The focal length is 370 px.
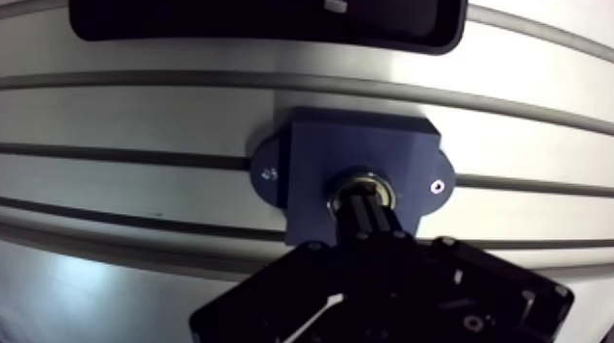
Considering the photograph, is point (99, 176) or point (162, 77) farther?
point (99, 176)

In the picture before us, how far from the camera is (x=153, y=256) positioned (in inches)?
9.53

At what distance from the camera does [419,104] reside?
19.4cm

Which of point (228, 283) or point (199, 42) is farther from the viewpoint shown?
point (228, 283)

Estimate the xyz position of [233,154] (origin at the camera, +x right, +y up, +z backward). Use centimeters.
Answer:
(-4.2, 1.0, -20.8)

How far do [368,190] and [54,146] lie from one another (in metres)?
0.21

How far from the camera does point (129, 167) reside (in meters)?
0.21

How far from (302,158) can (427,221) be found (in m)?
0.10

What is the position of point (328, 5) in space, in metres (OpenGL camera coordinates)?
(0.010, 0.073, -0.151)

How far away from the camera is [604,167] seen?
0.682ft

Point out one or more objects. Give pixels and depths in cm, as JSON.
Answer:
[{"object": "housing", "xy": [313, 161], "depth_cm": 18.4}, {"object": "bearing", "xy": [359, 178], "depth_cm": 18.1}]

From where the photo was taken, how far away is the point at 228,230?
9.41 inches

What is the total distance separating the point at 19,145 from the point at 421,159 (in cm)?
27.0

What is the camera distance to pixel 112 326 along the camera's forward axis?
0.893 ft

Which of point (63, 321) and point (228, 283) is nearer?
point (228, 283)

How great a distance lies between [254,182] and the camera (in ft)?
0.68

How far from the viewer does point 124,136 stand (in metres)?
0.20

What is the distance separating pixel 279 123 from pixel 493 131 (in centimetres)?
12.6
